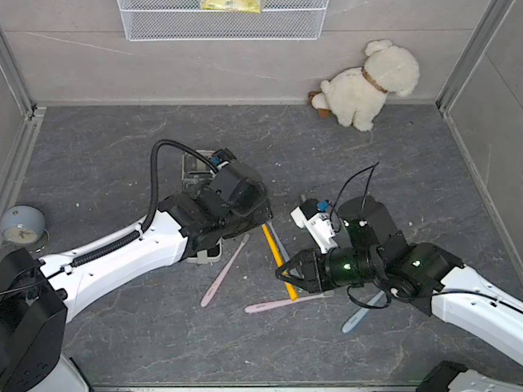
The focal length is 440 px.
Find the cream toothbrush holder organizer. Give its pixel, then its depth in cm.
(201, 170), 108.0 cm
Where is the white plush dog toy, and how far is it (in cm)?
(355, 96), 111.5 cm
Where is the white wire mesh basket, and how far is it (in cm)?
(295, 3), 90.7 cm
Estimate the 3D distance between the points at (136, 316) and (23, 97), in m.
0.70
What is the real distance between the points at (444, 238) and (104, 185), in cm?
79.7
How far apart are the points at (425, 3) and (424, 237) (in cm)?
54.0
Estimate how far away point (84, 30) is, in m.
1.08
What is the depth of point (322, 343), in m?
0.83
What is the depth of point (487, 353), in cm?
82.3
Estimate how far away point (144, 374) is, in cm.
80.0
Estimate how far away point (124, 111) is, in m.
1.22
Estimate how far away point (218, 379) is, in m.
0.80
